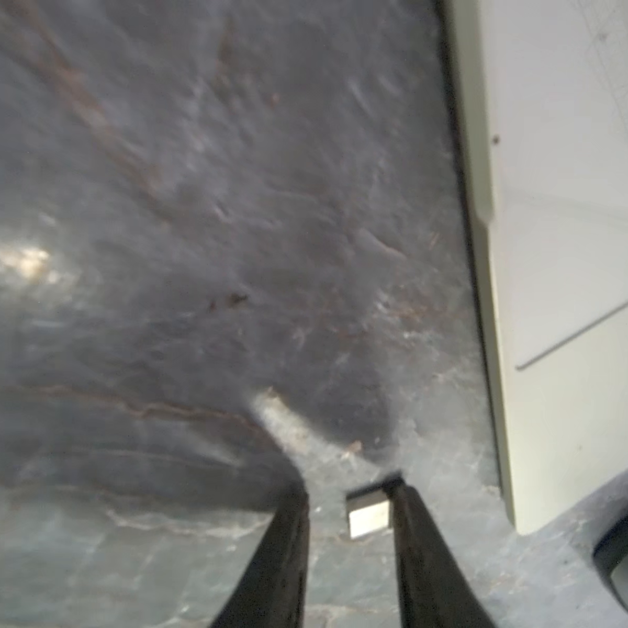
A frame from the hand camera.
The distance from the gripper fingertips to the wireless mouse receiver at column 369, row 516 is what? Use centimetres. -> It measures 2.0 centimeters.
